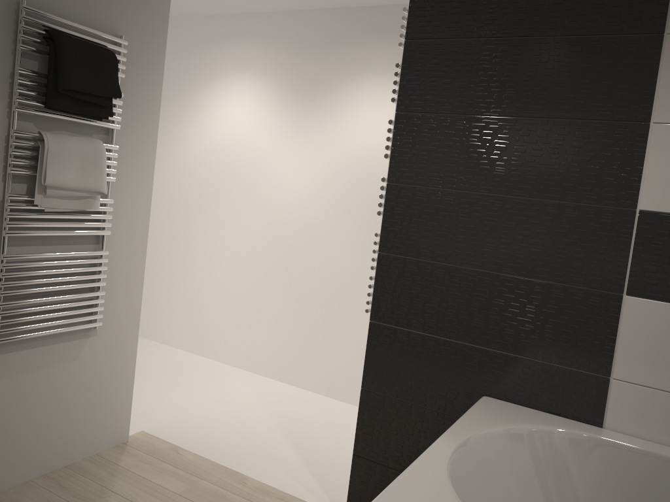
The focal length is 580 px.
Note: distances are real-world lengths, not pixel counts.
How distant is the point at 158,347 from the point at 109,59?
2667 millimetres

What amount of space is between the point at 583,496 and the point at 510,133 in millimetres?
1220

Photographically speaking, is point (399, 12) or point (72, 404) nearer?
point (72, 404)

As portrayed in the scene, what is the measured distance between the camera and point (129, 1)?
252 centimetres

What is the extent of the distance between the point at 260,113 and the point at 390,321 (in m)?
2.26

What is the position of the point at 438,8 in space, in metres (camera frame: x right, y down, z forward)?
(0.39, -0.85, 2.19)

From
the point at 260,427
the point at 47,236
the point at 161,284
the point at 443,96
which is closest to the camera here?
the point at 443,96

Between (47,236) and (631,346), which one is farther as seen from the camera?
(47,236)

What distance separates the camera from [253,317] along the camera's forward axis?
13.5 ft

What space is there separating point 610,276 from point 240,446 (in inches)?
78.4

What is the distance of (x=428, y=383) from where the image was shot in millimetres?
2222

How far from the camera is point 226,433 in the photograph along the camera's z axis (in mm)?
3097

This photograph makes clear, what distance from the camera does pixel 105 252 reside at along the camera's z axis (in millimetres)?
2545

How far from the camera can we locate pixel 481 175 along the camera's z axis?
6.95 feet

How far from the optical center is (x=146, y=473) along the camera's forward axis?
2587 mm

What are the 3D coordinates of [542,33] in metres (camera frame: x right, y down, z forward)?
(0.72, -0.69, 2.01)

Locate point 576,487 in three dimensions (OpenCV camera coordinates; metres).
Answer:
(0.76, 0.81, 1.83)

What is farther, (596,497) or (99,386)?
(99,386)

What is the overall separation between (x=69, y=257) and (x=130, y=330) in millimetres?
521

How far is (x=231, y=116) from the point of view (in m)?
4.20

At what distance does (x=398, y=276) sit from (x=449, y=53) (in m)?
0.87

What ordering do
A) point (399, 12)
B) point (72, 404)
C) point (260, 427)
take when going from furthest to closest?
point (399, 12)
point (260, 427)
point (72, 404)

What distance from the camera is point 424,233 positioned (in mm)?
2225
